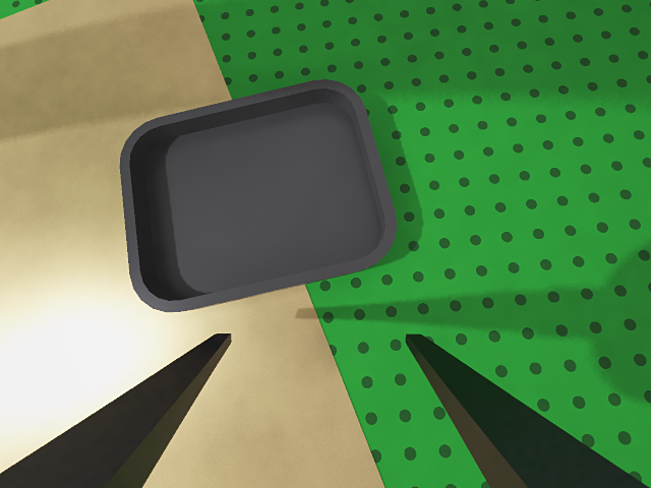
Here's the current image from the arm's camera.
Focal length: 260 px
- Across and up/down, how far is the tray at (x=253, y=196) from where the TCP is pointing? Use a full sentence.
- Before approaching the tray, the arm must first move 4.0 cm left and 6.9 cm up.
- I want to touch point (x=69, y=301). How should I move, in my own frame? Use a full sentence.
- Expressed in the hand's own frame, the displacement to point (x=69, y=301) is 15.2 cm left, 0.6 cm up and 3.7 cm forward.
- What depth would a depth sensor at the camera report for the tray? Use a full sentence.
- The range from the camera to the tray is 15.9 cm.
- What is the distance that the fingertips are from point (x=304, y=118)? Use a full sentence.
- Point (x=304, y=118) is located 13.4 cm from the end effector's fingertips.
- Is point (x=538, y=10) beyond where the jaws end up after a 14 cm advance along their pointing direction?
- No
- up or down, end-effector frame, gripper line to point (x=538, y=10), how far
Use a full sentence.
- In the gripper's frame, point (x=538, y=10) sits relative to its pointing line, up or down, at 19.6 cm up.
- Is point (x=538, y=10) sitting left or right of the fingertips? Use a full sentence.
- Measured against the claw, point (x=538, y=10) lies right.
